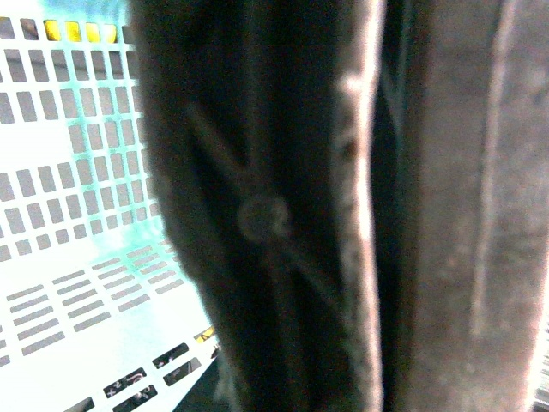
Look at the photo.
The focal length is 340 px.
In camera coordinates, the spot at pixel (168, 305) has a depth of 9 inches.
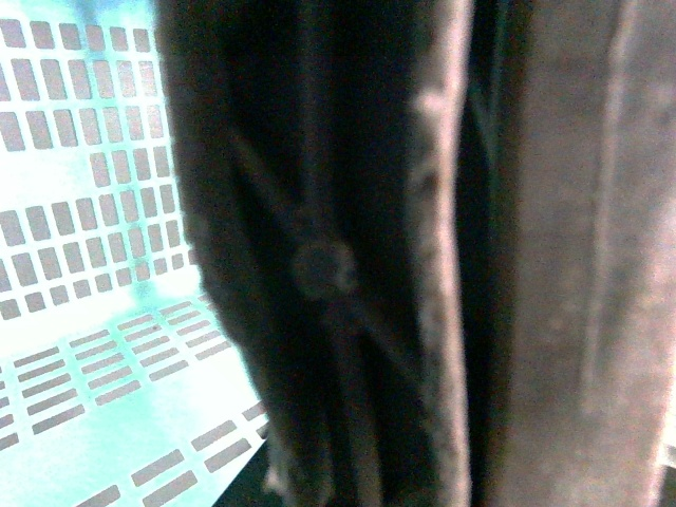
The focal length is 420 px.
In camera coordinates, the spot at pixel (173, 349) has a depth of 10 inches.
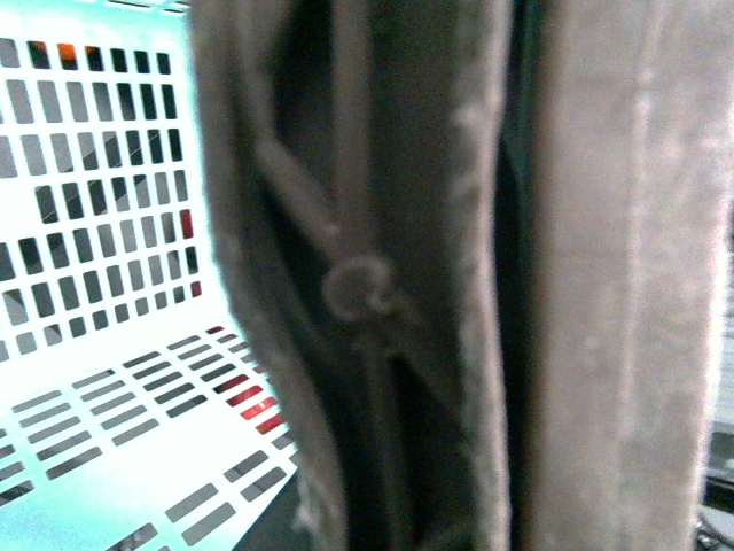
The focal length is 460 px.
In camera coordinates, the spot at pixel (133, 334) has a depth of 12 inches.
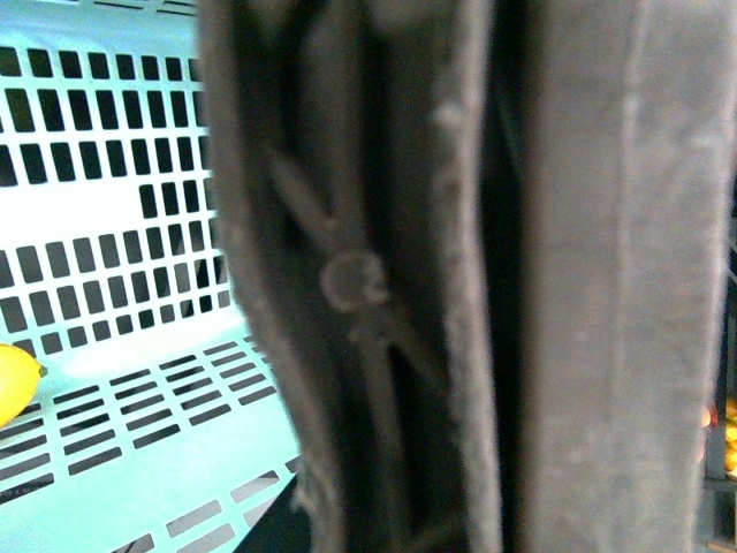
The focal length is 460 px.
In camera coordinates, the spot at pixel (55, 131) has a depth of 9 inches.
